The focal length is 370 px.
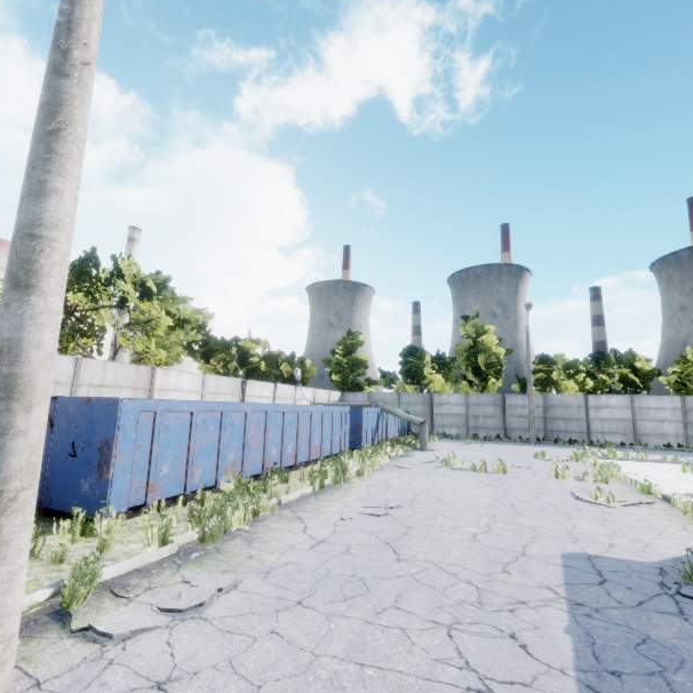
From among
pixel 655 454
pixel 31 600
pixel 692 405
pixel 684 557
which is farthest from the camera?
pixel 692 405

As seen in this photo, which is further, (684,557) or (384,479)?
(384,479)

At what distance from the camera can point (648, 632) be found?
147 inches

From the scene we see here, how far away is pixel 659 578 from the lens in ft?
16.4

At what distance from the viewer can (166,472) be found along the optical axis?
775cm

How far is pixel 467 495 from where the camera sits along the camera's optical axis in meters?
9.70

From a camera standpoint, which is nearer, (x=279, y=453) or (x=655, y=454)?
(x=279, y=453)

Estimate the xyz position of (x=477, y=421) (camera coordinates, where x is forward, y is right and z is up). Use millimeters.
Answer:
(30061, 10875, -6289)

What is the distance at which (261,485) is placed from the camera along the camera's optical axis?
370 inches

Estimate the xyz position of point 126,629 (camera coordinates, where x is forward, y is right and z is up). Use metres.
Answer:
(3.53, -2.12, -2.74)

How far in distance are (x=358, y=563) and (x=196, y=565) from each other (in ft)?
7.52

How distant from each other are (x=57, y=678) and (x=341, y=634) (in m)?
2.39

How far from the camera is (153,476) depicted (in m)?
7.42

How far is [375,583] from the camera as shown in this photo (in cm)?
468

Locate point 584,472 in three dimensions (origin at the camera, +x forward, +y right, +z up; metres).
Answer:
(12.90, 8.55, -4.56)

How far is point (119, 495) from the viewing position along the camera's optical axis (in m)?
6.74

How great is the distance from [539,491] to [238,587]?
9239mm

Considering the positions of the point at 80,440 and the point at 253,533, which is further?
the point at 80,440

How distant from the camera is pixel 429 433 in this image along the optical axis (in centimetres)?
2856

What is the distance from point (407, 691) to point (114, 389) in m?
14.5

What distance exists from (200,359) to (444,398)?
1974cm

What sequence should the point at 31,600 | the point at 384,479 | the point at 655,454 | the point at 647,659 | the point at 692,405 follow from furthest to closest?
the point at 692,405 → the point at 655,454 → the point at 384,479 → the point at 31,600 → the point at 647,659

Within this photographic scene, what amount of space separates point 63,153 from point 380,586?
5795 mm
